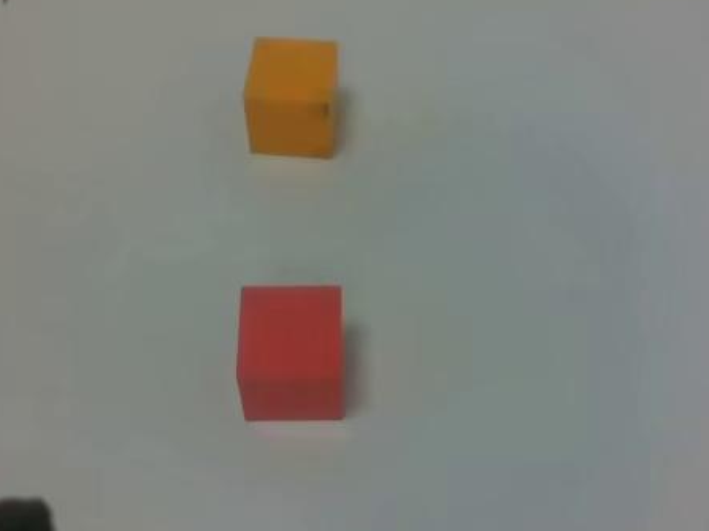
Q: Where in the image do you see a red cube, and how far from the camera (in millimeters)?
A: column 291, row 352, 366 mm
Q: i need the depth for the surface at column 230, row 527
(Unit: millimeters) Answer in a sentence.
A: The estimated depth of the surface at column 230, row 527 from the camera is 364 mm.
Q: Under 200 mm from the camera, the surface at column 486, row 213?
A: No
